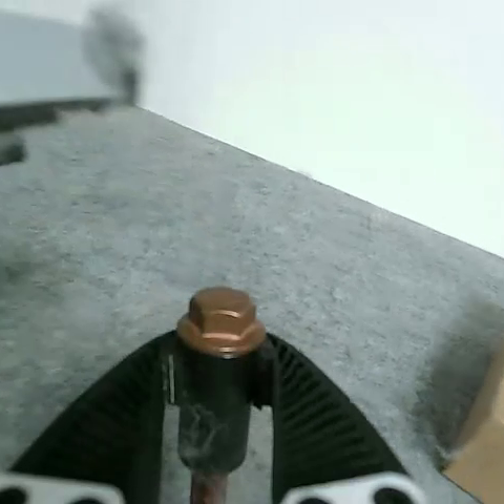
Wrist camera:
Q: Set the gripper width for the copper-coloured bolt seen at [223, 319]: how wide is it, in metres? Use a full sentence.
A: The copper-coloured bolt seen at [223, 319] has a width of 0.020 m.
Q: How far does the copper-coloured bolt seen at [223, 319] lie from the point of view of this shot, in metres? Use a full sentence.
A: The photo places the copper-coloured bolt seen at [223, 319] at a depth of 0.111 m.
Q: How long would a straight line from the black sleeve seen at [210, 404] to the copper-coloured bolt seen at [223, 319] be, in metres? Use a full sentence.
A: Taking depth into account, the black sleeve seen at [210, 404] and the copper-coloured bolt seen at [223, 319] are 0.021 m apart.
